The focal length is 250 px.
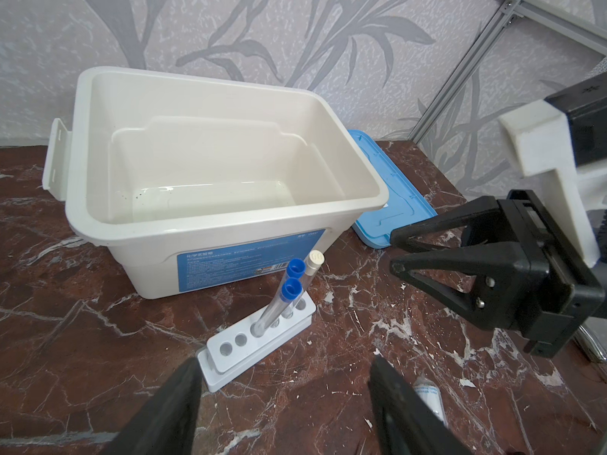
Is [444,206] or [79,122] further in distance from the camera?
[444,206]

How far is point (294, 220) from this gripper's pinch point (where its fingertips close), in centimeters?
17.1

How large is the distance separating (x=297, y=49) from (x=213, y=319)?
0.50 metres

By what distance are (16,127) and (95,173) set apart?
0.35 metres

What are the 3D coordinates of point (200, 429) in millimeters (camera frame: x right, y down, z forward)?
(-110, 202, 267)

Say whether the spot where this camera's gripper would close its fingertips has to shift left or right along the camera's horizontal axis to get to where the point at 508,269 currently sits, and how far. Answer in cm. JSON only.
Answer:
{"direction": "right", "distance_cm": 13.2}

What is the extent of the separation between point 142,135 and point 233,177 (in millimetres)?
162

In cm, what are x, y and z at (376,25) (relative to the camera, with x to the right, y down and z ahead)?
(15.6, -40.5, 55.9)

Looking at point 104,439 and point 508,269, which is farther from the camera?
point 104,439

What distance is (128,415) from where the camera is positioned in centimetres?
25.1

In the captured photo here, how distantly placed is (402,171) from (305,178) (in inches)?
15.13

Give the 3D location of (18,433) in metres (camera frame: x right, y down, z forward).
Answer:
(-0.262, 0.177, 0.216)

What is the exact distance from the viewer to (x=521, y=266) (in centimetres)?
16.1

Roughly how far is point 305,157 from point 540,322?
36.8cm

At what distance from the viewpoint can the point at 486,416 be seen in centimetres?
39.6

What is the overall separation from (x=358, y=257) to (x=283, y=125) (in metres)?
0.26

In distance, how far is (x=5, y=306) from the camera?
262 millimetres

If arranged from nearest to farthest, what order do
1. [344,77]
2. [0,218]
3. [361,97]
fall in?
[0,218], [344,77], [361,97]

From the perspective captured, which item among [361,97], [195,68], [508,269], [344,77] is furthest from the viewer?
[361,97]

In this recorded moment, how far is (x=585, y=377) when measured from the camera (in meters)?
0.52

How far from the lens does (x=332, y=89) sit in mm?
628

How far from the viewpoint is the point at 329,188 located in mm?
411

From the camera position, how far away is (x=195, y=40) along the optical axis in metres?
0.42

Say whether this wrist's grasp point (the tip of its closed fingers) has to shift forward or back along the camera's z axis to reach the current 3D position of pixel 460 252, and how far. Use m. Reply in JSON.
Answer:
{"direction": "forward", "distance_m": 0.090}

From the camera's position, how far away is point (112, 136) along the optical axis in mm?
313

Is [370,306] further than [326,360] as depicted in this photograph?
Yes

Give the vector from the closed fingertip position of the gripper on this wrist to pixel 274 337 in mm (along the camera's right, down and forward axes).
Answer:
(-28, 71, 207)
